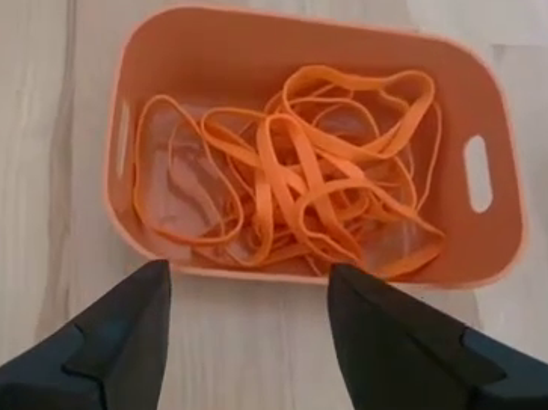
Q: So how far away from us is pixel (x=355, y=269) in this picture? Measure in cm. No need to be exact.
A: About 11 cm
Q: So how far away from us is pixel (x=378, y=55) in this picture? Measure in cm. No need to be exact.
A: About 22 cm
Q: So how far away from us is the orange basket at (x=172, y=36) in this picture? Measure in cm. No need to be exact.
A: About 19 cm
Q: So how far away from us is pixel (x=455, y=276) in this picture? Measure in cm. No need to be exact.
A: About 20 cm
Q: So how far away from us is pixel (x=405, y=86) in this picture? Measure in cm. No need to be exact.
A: About 23 cm
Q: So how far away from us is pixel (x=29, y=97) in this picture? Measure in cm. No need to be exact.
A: About 22 cm
